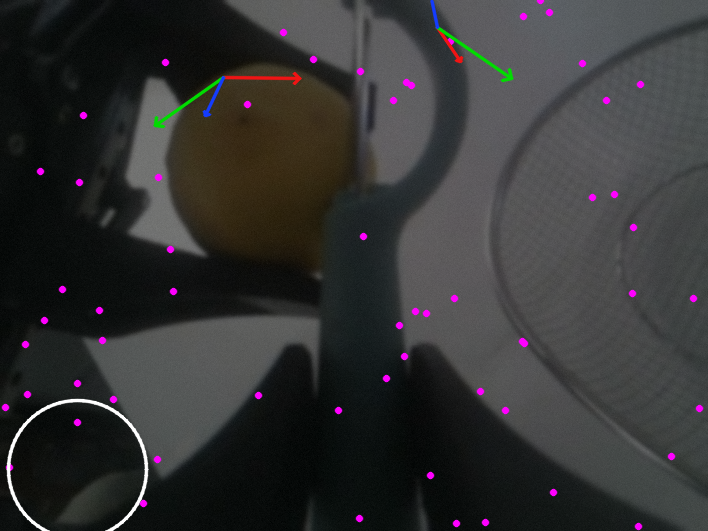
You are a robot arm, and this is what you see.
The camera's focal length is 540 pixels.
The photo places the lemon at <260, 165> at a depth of 12 centimeters.
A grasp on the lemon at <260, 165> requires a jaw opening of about 4 centimeters.
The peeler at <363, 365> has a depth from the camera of 10 centimeters.
